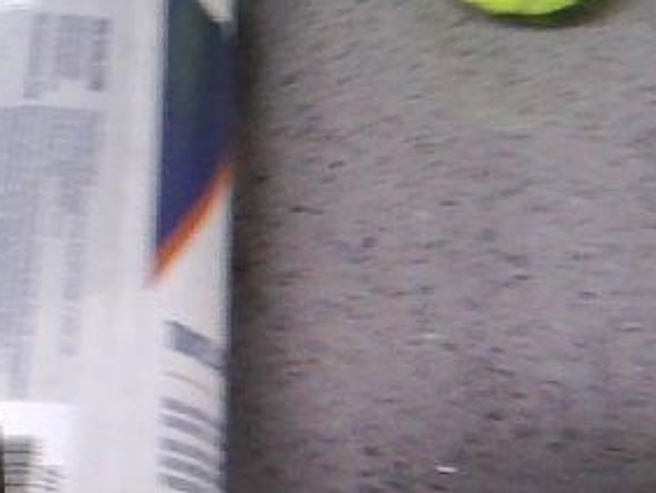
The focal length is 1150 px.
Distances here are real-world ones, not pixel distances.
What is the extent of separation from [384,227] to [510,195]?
0.036 metres

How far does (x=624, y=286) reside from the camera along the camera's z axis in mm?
300

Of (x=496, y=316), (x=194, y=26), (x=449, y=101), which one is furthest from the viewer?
(x=449, y=101)

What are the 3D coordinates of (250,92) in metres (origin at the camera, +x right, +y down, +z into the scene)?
(-0.022, -0.045, 0.333)

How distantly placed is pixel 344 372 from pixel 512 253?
5.5 cm

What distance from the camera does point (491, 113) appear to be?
0.326 metres

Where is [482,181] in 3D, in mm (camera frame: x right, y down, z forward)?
(43, -18, 316)

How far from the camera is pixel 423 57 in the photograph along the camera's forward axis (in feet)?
1.100

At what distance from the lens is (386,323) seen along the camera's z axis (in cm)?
29.9

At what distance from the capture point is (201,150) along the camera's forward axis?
26.5 centimetres

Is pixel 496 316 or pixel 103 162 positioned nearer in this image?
pixel 103 162

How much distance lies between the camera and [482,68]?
1.090ft

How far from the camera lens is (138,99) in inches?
10.07

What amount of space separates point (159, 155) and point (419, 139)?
0.309 feet

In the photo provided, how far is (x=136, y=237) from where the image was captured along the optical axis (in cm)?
24.4

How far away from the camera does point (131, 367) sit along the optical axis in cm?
23.4

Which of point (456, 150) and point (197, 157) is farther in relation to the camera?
point (456, 150)

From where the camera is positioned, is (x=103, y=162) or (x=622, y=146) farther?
(x=622, y=146)

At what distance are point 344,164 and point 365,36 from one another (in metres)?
0.045

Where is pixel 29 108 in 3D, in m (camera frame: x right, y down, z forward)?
(-0.065, -0.030, 0.250)

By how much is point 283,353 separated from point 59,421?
8.4 centimetres

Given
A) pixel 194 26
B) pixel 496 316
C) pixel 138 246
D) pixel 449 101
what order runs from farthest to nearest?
pixel 449 101, pixel 496 316, pixel 194 26, pixel 138 246

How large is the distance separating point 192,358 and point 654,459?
0.116 metres
